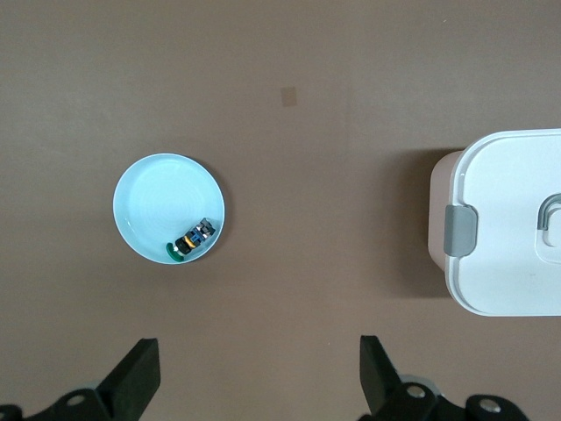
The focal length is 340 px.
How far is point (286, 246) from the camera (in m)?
0.580
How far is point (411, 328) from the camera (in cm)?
60.1
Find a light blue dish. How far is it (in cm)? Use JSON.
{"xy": [166, 192], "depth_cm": 56.6}
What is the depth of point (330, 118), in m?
0.543
